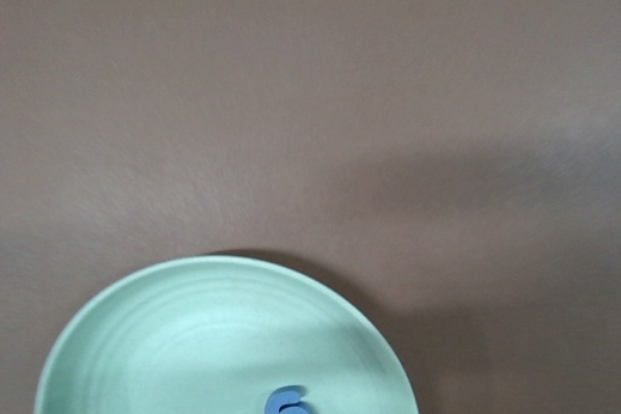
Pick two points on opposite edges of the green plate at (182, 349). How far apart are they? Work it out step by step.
Actual size ≈ 19.4 cm
Opposite edges: (36, 408), (415, 408)
Size in the image = 415 - 36 = 379 px
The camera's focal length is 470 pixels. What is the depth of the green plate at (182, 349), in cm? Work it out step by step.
Distance from the camera = focal length · actual size / size in the image = 470 · 19.4 / 379 = 24.1 cm
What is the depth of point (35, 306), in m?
0.258
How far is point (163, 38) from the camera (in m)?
0.232
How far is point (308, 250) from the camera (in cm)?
24.5
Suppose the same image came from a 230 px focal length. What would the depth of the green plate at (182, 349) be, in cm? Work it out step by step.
Distance from the camera = focal length · actual size / size in the image = 230 · 19.4 / 379 = 11.8 cm
